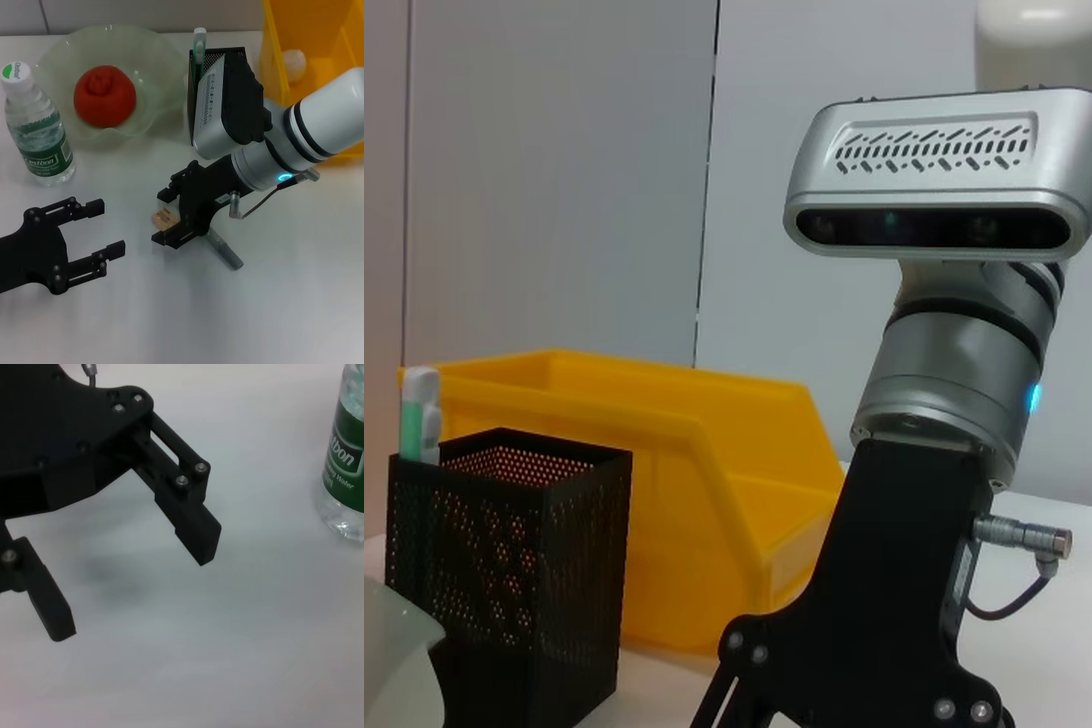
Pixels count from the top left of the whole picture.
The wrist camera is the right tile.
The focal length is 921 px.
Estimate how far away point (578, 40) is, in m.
0.698
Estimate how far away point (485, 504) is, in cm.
35.0
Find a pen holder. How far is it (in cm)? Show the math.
Position in the image: (510, 560)
Edges: (386, 575), (623, 584)
Size in pixels = sqrt((623 - 386)^2 + (584 - 575)^2) = 237 px
True size: about 9.8 cm
Distance from the camera = focal length * true size / size in pixels = 921 * 9.8 / 237 = 38.1 cm
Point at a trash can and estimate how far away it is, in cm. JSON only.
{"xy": [692, 469], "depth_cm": 43.1}
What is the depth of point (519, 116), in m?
0.650
